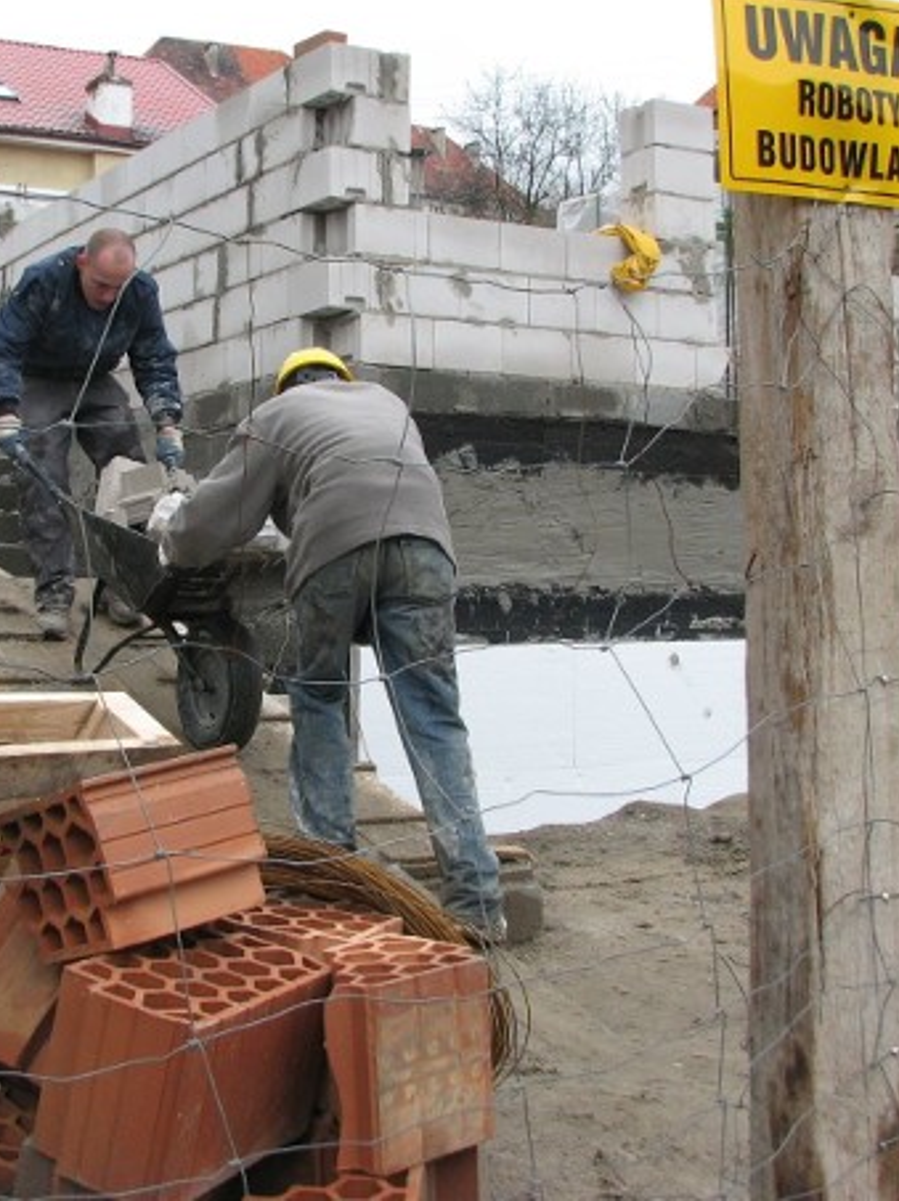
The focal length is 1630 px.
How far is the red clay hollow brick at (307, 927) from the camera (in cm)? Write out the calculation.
Edges: (231, 922), (403, 934)
Actual span ~ 33.3 cm
Apparent span = sqrt((403 - 231)**2 + (934 - 922)**2) = 172 px
Depth = focal length * actual span / apparent span = 1630 * 33.3 / 172 = 315.6 cm
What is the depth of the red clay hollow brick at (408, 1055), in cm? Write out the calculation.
Edges: (399, 935), (399, 1174)
Actual span ~ 39.1 cm
Apparent span = 1174 - 935 = 239 px
Depth = focal length * actual span / apparent span = 1630 * 39.1 / 239 = 266.7 cm
